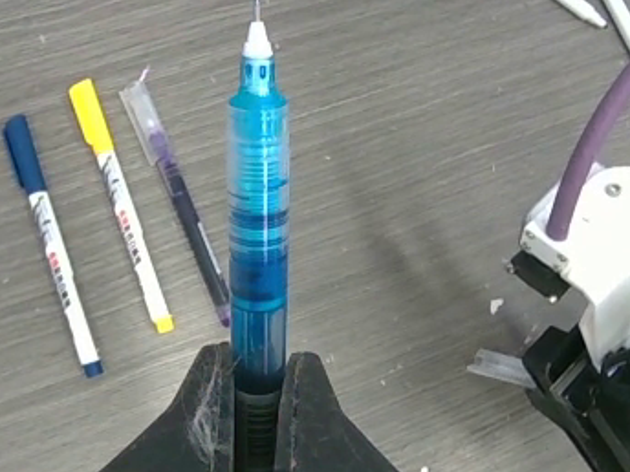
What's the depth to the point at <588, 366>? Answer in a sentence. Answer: It's about 11.9 in away.
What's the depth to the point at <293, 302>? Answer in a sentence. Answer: It's about 15.7 in away.
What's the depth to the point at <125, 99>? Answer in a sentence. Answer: It's about 15.1 in away.
